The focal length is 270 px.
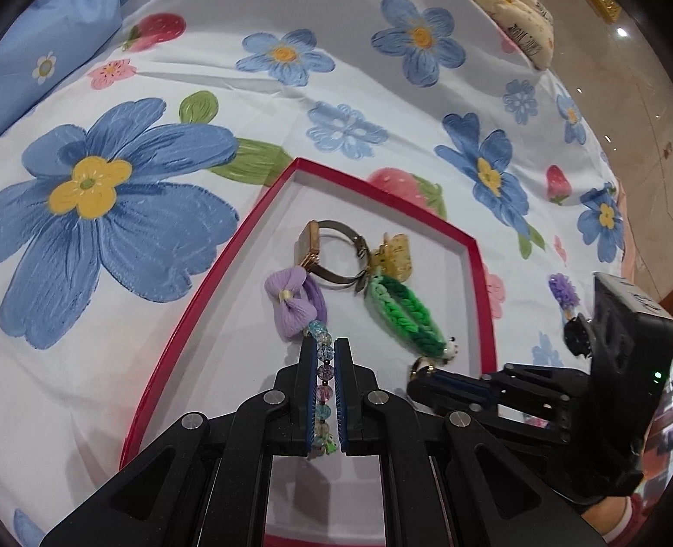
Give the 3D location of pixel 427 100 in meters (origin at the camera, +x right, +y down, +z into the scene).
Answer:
(0.162, -0.303, 0.379)

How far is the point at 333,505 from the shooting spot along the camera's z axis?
108 millimetres

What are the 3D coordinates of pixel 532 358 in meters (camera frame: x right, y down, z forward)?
(0.234, 0.098, 0.242)

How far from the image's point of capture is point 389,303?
18.9 cm

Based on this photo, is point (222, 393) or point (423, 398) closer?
point (222, 393)

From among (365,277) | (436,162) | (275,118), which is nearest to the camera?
(365,277)

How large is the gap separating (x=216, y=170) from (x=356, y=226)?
13.7cm

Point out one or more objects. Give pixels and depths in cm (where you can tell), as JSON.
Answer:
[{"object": "purple hair tie", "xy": [290, 303]}, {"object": "gold watch", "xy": [312, 244], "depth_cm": 18.6}, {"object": "beaded bracelet", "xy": [323, 382]}, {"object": "red-rimmed box", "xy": [377, 215], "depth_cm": 26.4}, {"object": "cream cushion", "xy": [522, 23]}, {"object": "gold ring", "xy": [423, 365]}]

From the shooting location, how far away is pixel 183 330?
12.0 cm

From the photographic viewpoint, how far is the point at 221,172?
20.4cm

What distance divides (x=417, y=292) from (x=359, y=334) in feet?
0.24

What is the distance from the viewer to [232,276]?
0.538 ft

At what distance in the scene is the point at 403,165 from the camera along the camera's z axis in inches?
12.76

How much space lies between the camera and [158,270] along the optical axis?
0.14 metres

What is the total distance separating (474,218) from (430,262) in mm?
141

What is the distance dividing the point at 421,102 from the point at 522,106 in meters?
0.26

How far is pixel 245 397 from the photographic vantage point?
0.13 metres

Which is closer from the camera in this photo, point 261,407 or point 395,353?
point 261,407
